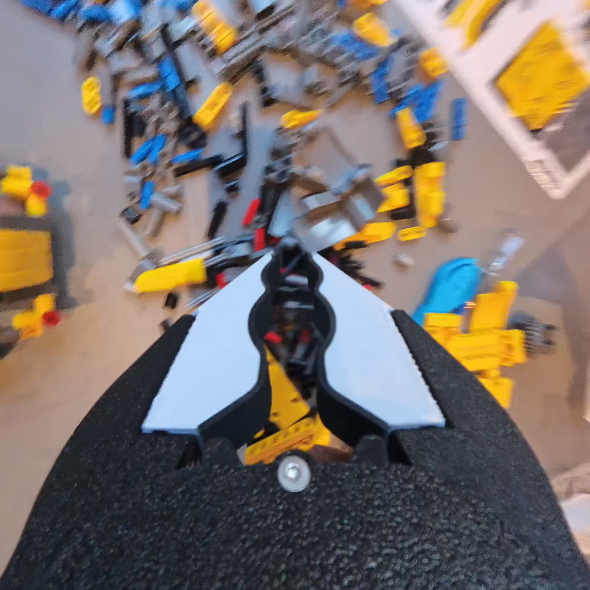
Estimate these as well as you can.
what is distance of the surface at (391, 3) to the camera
164 mm

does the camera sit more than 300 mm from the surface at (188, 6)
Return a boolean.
false

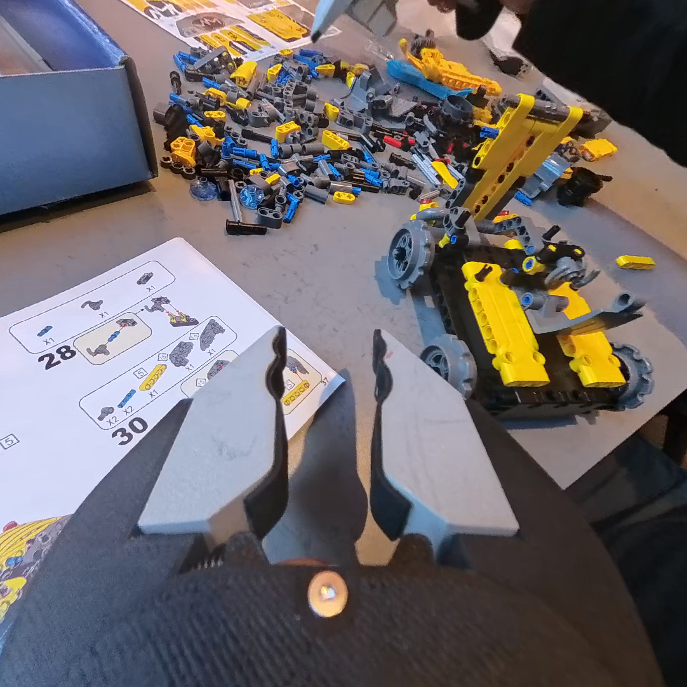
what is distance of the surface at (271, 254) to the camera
204 mm

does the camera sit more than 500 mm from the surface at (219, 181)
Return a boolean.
false

